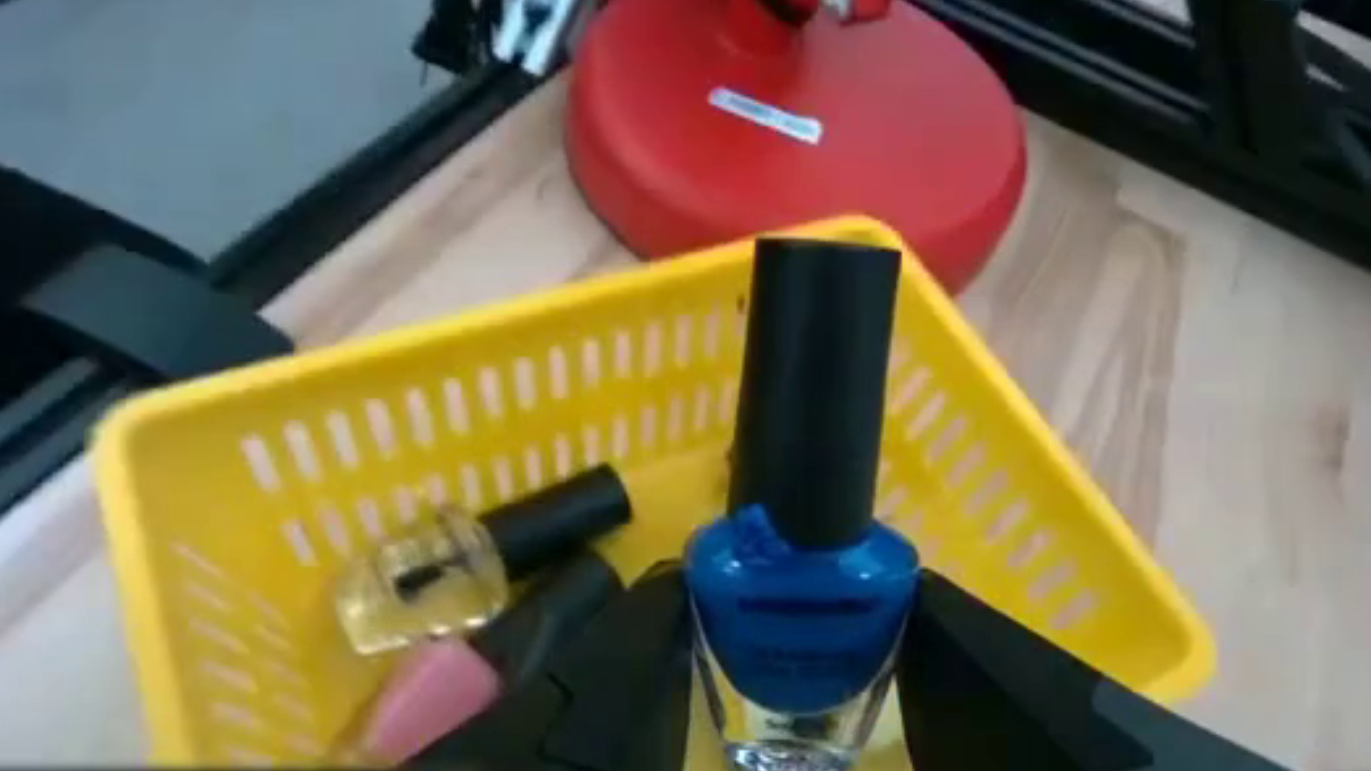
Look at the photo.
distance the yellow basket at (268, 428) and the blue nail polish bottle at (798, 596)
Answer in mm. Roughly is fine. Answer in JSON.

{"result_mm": 105}

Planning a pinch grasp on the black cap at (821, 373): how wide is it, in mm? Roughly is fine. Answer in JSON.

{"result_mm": 16}

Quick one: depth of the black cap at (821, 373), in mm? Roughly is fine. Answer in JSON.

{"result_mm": 89}

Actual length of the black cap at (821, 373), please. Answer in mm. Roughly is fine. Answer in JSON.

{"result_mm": 32}

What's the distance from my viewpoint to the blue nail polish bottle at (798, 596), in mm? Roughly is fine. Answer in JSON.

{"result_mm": 90}

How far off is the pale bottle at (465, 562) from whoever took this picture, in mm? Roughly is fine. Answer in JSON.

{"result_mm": 172}

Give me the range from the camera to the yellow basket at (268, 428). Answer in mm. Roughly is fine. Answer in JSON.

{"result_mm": 146}

